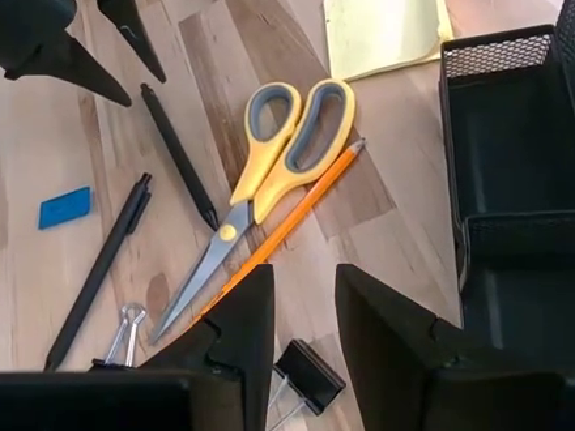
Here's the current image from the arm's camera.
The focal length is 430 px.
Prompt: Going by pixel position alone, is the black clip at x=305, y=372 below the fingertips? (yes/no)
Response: Yes.

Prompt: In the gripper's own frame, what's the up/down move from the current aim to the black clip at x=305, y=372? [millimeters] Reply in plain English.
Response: Around 94 millimeters down, I think.

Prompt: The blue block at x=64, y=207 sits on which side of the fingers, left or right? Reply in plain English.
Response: Pretty sure it's left.

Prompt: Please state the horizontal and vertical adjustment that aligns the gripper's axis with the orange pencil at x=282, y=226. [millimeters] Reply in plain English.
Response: It's 4 millimeters left and 41 millimeters down.

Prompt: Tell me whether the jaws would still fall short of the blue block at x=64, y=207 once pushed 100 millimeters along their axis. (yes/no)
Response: Yes

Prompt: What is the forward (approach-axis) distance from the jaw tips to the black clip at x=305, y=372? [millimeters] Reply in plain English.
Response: Estimated 71 millimeters.

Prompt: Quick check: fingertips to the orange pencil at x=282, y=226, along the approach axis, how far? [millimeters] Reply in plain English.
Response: It's 130 millimeters.

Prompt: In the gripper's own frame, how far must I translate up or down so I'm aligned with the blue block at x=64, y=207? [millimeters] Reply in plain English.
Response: It's 53 millimeters down in the gripper's frame.

